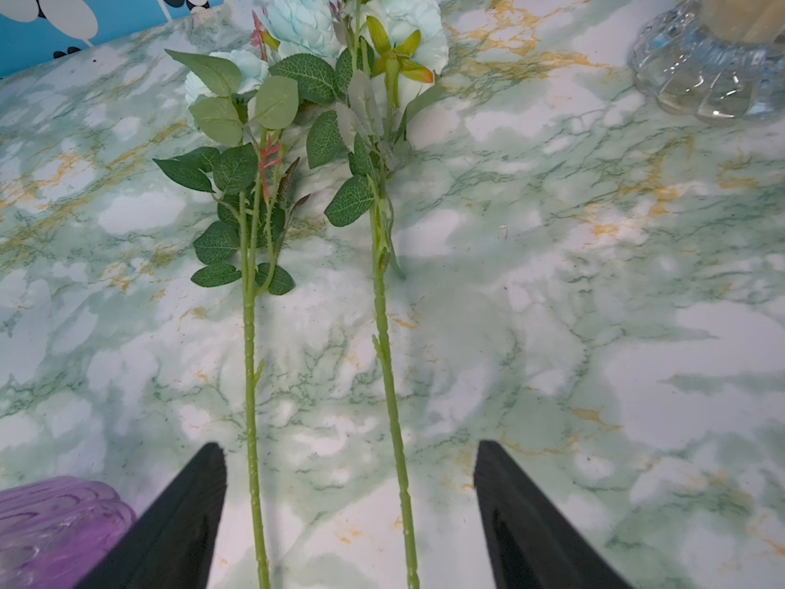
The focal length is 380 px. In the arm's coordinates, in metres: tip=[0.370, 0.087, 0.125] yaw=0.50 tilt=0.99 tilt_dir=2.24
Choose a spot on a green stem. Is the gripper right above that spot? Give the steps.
Green stem: at (381, 256)
Going straight down, the gripper lands at: (395, 467)
Error right in the image ≈ 0.001 m
Error up in the image ≈ 0.098 m
Image right, in the arm's axes = (cos(yaw), sin(yaw)) = (cos(0.50), sin(0.50)) = (0.878, 0.479)
Image up, in the arm's axes = (-sin(yaw), cos(yaw)) = (-0.479, 0.878)
Move = error right × image right + error up × image up = 0.001 × (0.878, 0.479) + 0.098 × (-0.479, 0.878) = (-0.046, 0.087) m
Target = tip + move = (0.370, 0.087) + (-0.046, 0.087) = (0.324, 0.174) m
Distance to move = √((-0.046)² + 0.087²) = 0.098 m
Lined up (within 0.02 m)? 0.098 ≥ 0.02, so no
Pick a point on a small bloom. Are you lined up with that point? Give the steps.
Small bloom: at (298, 13)
Going straight down, the gripper lands at: (395, 467)
Error right in the image ≈ -0.046 m
Error up in the image ≈ 0.264 m
Image right, in the arm's axes = (cos(yaw), sin(yaw)) = (cos(0.50), sin(0.50)) = (0.878, 0.479)
Image up, in the arm's axes = (-sin(yaw), cos(yaw)) = (-0.479, 0.878)
Move = error right × image right + error up × image up = -0.046 × (0.878, 0.479) + 0.264 × (-0.479, 0.878) = (-0.167, 0.210) m
Target = tip + move = (0.370, 0.087) + (-0.167, 0.210) = (0.203, 0.297) m
Distance to move = √((-0.167)² + 0.210²) = 0.268 m
Lined up (within 0.02 m)? 0.268 ≥ 0.02, so no
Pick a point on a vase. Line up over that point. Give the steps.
Vase: at (727, 58)
Going straight down, the gripper lands at: (395, 467)
Error right in the image ≈ 0.207 m
Error up in the image ≈ 0.198 m
Image right, in the arm's axes = (cos(yaw), sin(yaw)) = (cos(0.50), sin(0.50)) = (0.878, 0.479)
Image up, in the arm's axes = (-sin(yaw), cos(yaw)) = (-0.479, 0.878)
Move = error right × image right + error up × image up = 0.207 × (0.878, 0.479) + 0.198 × (-0.479, 0.878) = (0.087, 0.273) m
Target = tip + move = (0.370, 0.087) + (0.087, 0.273) = (0.457, 0.360) m
Distance to move = √(0.087² + 0.273²) = 0.287 m
Lined up before the move (within 0.02 m)? 0.287 ≥ 0.02, so no
